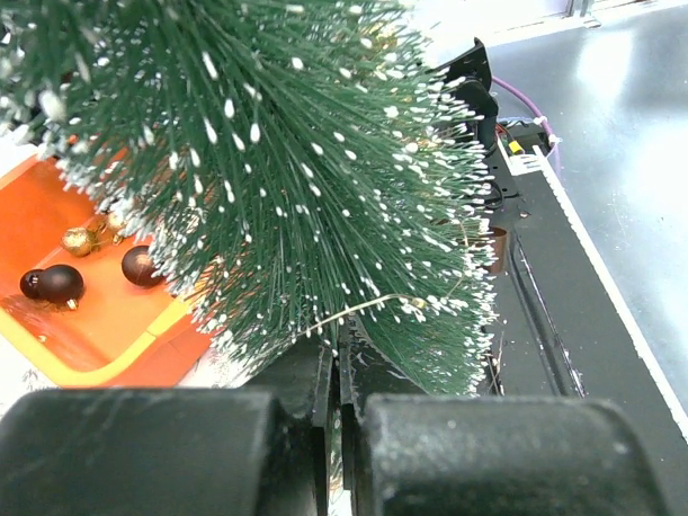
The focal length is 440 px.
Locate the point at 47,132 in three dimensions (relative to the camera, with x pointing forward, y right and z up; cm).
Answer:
(7.5, -5.1, 2.2)

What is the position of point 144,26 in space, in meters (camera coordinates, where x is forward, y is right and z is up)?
(0.073, -0.033, 0.039)

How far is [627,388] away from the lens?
1.152 feet

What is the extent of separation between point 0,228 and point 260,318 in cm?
59.5

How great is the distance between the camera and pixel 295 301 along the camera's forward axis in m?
0.103

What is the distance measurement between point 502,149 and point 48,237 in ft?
1.993

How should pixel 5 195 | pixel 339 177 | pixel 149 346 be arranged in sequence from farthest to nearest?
pixel 5 195 > pixel 149 346 > pixel 339 177

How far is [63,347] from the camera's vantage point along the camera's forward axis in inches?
15.93

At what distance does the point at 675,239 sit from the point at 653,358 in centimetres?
14.0

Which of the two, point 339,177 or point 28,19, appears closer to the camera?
point 28,19

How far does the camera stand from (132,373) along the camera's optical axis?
0.356 m

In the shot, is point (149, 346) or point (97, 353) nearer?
point (149, 346)

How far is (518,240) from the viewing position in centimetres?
46.5

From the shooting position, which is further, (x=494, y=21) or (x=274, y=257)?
(x=494, y=21)

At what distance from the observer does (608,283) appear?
41.5 cm

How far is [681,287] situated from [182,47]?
47.0 cm

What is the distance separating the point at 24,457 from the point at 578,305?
17.59 inches

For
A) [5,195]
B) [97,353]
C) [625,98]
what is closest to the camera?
[97,353]

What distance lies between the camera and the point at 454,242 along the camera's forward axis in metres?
0.115

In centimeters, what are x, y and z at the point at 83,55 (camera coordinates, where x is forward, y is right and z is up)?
(7.1, -4.3, 3.3)

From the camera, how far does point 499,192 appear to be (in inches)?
19.76

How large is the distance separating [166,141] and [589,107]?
0.639 metres

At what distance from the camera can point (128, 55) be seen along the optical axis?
7.4cm
